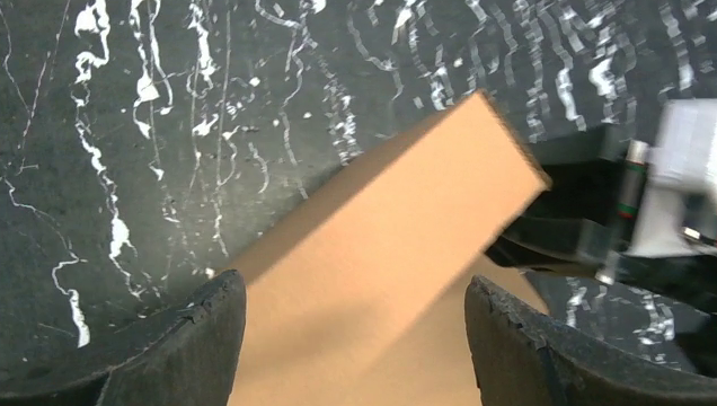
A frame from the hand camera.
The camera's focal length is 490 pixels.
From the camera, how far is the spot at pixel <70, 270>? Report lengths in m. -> 0.33
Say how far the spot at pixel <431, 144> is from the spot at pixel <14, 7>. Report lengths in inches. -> 12
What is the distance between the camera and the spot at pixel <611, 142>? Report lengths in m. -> 0.25
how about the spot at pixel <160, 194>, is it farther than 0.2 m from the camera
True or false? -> true
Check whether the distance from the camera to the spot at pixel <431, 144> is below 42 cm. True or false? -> true
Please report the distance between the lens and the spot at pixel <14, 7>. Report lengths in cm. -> 34
